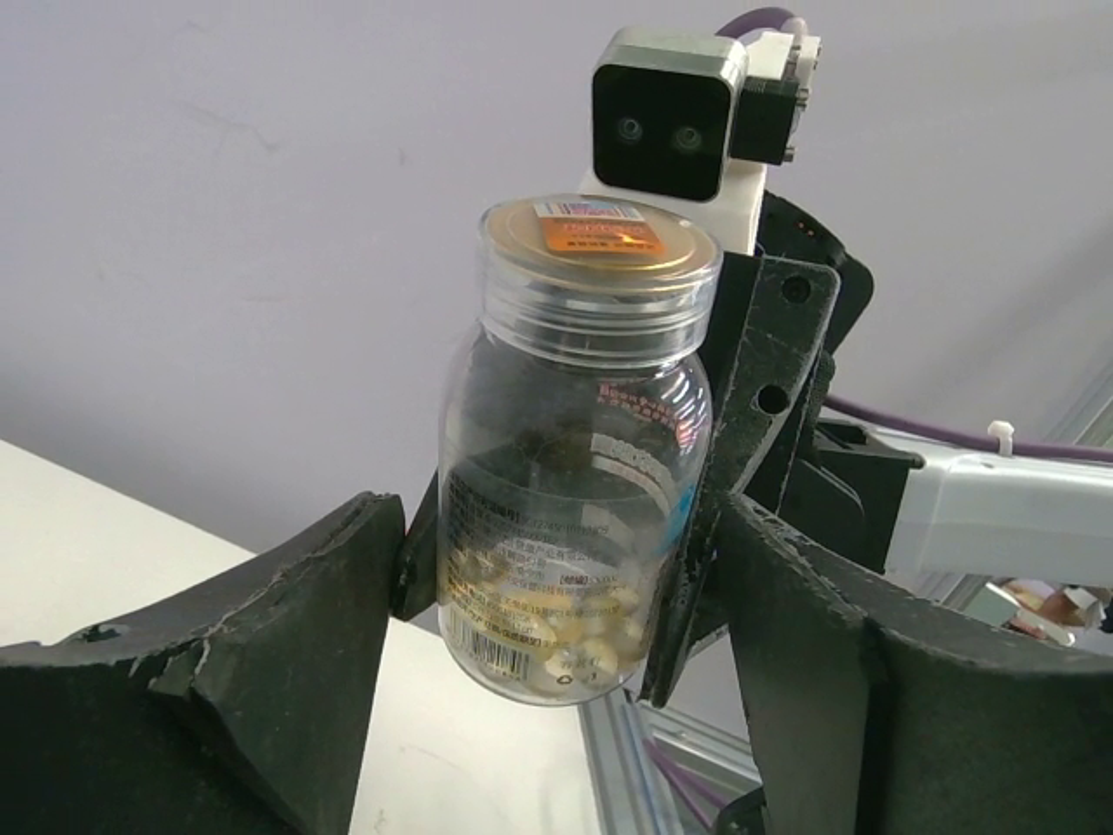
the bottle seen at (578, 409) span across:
5 cm.
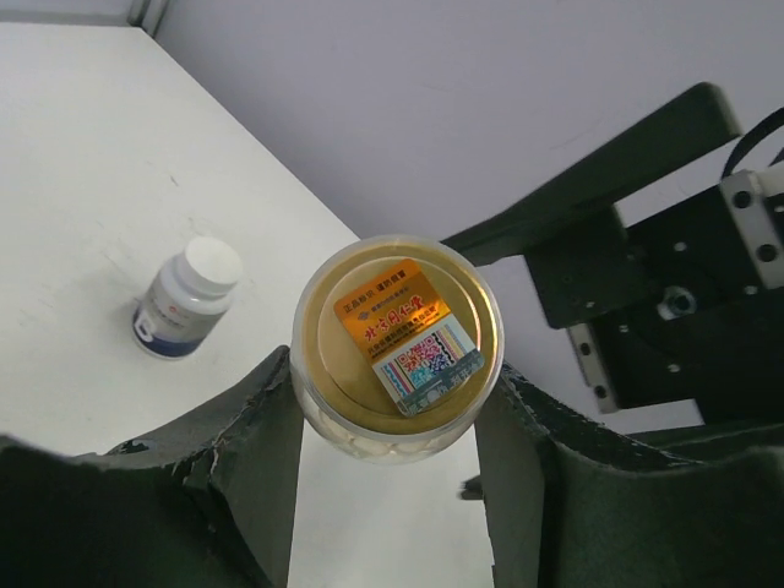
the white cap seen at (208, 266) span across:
4 cm.
